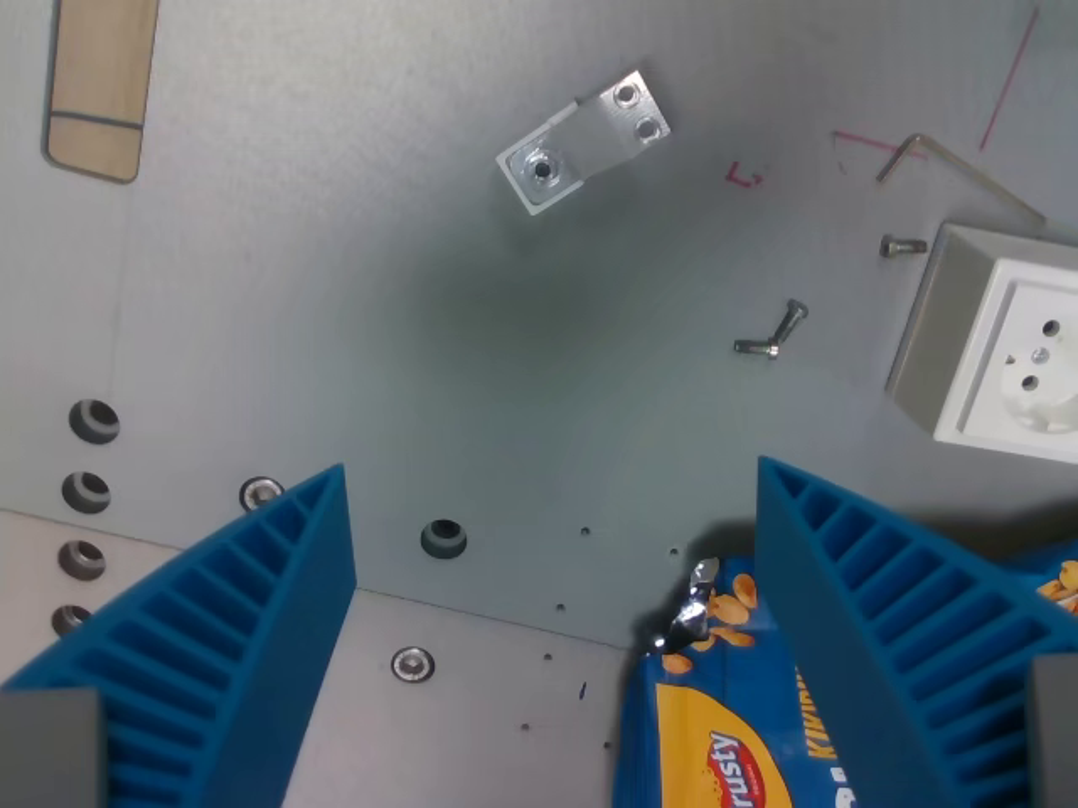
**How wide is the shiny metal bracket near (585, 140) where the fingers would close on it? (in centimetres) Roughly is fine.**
approx. 2 centimetres

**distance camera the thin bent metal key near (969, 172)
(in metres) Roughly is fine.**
approx. 0.31 metres

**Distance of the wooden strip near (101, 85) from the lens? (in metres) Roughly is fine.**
approx. 0.30 metres

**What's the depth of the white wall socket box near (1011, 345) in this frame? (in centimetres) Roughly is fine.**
approx. 29 centimetres

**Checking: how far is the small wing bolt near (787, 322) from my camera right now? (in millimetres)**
approx. 331 millimetres

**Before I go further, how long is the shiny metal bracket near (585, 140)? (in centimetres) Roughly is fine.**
approx. 5 centimetres

